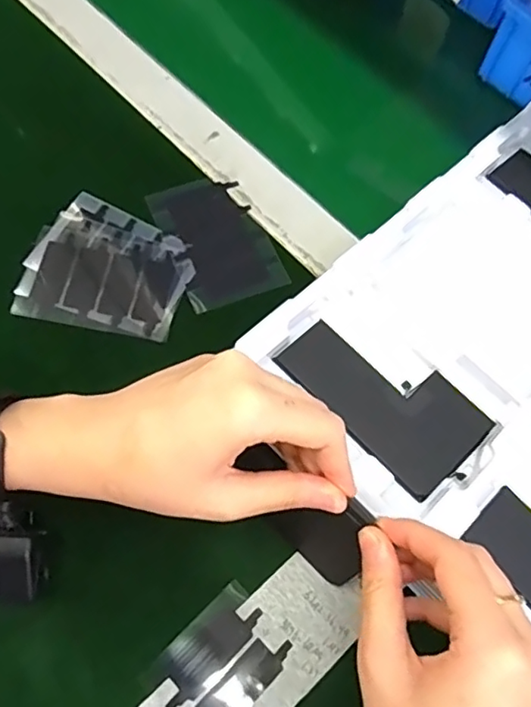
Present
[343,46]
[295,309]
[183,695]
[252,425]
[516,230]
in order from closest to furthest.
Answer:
[252,425]
[183,695]
[295,309]
[516,230]
[343,46]

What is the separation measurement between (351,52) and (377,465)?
0.43 meters

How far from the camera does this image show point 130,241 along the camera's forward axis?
0.37 meters

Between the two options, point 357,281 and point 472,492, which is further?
point 357,281

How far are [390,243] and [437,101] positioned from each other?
0.28m

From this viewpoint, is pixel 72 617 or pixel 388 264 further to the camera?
pixel 388 264

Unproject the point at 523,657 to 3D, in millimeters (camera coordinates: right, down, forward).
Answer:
(86, 103, 192)

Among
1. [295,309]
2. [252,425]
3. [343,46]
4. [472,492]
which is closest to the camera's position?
[252,425]

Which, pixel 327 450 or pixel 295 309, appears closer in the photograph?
pixel 327 450

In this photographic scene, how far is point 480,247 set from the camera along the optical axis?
36.8 cm

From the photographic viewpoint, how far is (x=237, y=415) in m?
0.22

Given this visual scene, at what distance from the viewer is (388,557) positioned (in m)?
0.23

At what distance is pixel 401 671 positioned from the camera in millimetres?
212

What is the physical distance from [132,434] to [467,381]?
7.56 inches

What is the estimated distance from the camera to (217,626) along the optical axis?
0.907ft

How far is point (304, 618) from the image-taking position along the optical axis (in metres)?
0.28

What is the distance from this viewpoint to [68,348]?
0.33 m

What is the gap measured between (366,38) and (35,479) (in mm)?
501

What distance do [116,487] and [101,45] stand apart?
35.7cm

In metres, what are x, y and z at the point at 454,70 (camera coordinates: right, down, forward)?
(0.166, -0.250, 0.544)

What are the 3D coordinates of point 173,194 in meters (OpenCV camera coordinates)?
(-0.063, -0.104, 0.389)

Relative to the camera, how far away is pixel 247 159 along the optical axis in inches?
16.00
